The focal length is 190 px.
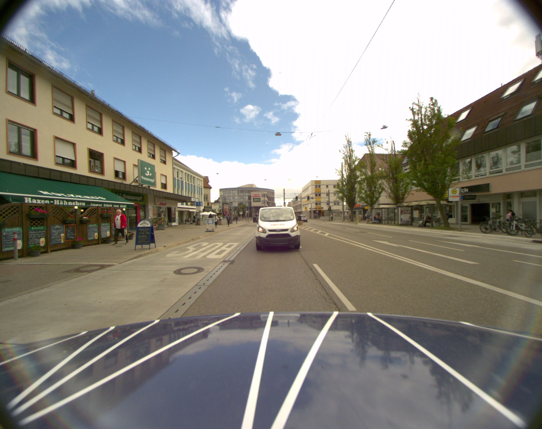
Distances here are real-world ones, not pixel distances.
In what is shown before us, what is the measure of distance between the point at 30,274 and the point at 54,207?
3.63m

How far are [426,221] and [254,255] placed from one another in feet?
67.4

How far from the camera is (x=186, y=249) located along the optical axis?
942 centimetres

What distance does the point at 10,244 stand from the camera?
6.26 metres

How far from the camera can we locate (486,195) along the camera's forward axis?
775 inches

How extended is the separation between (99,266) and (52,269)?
1.21 m

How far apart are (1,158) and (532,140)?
111 ft

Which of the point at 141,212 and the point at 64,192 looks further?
the point at 141,212

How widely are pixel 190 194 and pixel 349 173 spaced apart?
30.5 meters

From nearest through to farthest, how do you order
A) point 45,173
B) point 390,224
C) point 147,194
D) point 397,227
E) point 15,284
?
1. point 15,284
2. point 45,173
3. point 147,194
4. point 397,227
5. point 390,224

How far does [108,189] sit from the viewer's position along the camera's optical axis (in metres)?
14.8

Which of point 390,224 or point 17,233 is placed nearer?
point 17,233

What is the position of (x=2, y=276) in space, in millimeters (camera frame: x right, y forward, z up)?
(-7326, 5177, -1626)

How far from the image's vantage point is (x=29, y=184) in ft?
26.9

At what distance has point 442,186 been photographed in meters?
16.7

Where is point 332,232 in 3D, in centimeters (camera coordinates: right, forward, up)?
(502, 1591, -134)

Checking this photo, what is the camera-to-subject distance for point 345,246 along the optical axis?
9.12 metres

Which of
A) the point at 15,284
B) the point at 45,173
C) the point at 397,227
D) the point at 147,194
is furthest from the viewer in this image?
the point at 397,227

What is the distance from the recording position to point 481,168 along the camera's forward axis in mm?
19843

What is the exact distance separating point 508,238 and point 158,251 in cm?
1846

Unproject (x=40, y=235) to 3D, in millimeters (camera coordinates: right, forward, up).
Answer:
(-8608, 7076, -697)

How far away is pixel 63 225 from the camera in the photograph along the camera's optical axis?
7.79m

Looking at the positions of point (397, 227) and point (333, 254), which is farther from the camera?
point (397, 227)
